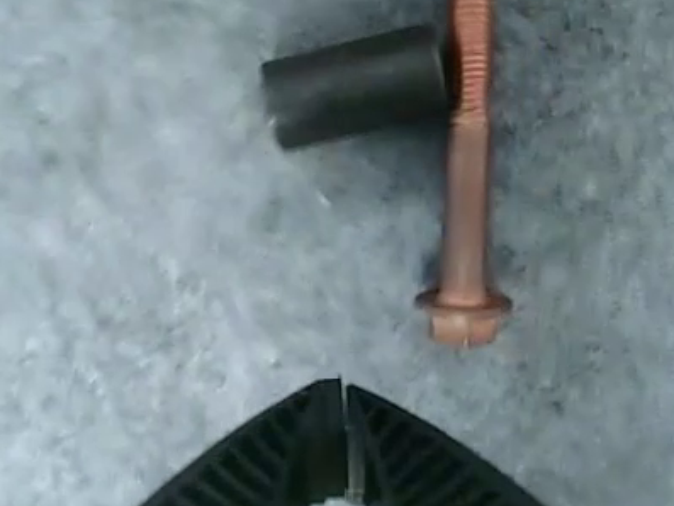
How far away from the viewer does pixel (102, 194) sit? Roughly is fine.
0.17 metres
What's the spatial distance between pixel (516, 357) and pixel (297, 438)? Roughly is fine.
0.08 metres
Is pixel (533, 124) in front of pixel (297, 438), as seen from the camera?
No
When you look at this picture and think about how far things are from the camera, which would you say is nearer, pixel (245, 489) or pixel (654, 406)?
Pixel (245, 489)
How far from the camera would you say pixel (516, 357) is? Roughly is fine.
0.18 metres
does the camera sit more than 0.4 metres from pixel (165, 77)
No
